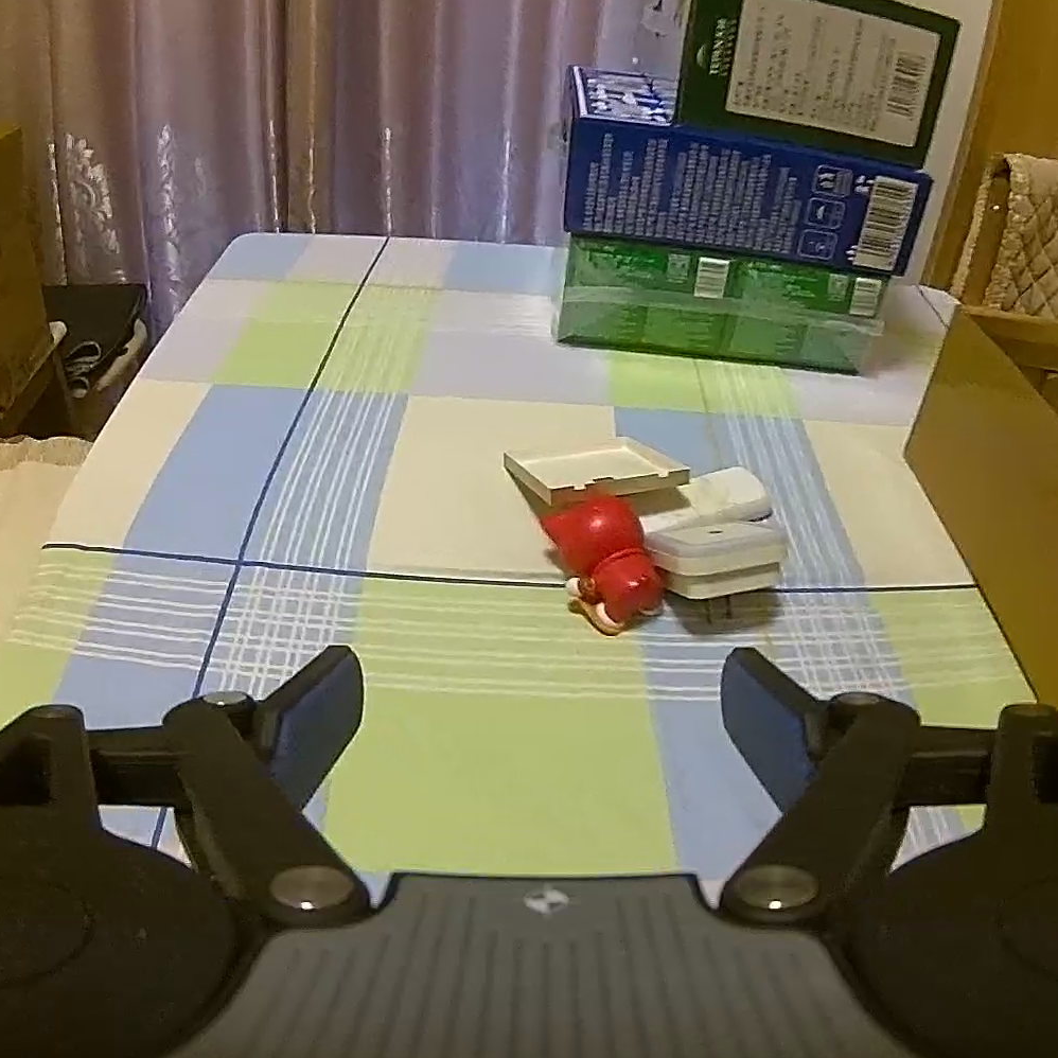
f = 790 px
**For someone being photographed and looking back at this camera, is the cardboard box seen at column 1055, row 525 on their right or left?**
left

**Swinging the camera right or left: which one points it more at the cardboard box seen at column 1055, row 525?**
right

